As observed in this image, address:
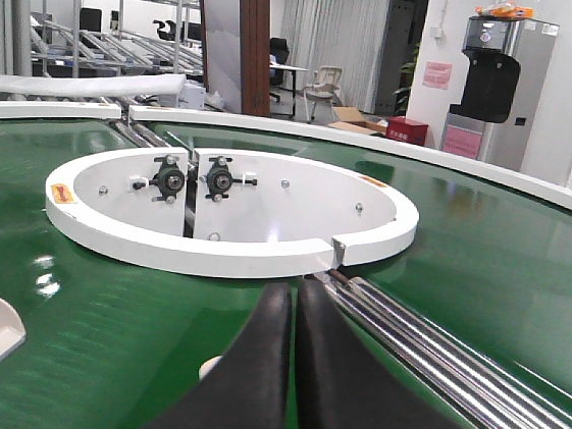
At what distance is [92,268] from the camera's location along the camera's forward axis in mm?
630

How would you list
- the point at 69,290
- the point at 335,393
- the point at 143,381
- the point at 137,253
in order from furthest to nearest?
the point at 137,253
the point at 69,290
the point at 143,381
the point at 335,393

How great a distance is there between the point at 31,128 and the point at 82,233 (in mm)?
743

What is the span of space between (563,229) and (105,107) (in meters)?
1.228

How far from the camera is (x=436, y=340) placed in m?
0.582

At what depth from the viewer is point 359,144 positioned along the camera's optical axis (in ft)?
5.337

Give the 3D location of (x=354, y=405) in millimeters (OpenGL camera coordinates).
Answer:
(9, -26, -70)

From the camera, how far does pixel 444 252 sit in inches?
33.33

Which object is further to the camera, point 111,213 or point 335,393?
point 111,213

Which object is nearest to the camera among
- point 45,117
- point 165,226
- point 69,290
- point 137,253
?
point 69,290

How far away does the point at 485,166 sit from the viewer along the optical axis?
1.426 metres

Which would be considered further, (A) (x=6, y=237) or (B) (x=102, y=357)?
(A) (x=6, y=237)

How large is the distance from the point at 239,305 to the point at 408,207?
0.436 m

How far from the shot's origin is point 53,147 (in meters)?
1.132

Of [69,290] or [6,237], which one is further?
[6,237]

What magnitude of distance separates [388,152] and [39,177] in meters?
1.024

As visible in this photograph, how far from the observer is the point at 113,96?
186.9 cm

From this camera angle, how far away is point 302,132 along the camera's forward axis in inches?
65.89

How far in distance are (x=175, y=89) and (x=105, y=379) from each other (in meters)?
1.599

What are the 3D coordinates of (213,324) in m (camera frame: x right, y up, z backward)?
(-0.077, -0.118, -0.550)

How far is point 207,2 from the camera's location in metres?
2.218

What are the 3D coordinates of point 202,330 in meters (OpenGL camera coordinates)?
(-0.087, -0.121, -0.537)

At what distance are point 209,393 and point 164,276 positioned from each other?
0.573 metres
